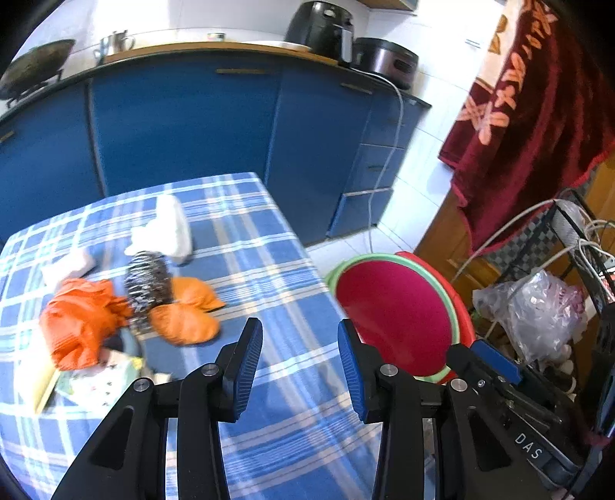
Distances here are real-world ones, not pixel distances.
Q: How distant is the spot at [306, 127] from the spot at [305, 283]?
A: 571 millimetres.
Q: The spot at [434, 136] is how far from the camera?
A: 872 millimetres.
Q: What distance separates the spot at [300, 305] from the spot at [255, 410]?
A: 110 millimetres.
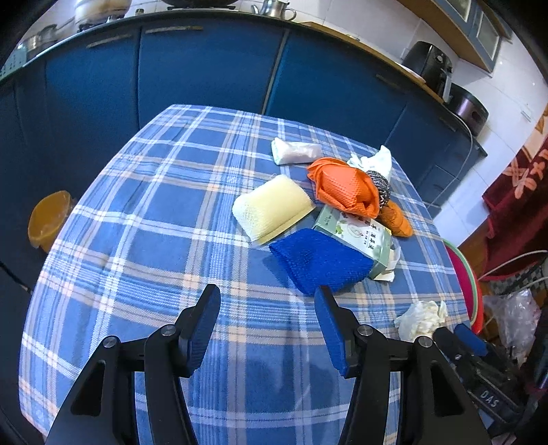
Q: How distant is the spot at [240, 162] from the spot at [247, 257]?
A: 145 millimetres.
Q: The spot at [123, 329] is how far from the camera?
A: 116 millimetres.
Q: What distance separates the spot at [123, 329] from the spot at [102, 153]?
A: 690 millimetres.
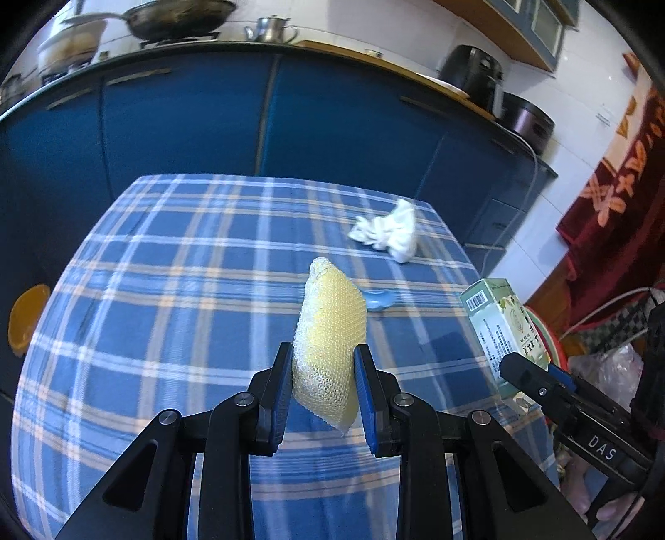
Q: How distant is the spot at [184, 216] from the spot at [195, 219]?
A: 18 millimetres.
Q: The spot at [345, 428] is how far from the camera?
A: 114 millimetres.
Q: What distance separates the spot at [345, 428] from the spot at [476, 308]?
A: 117 millimetres.
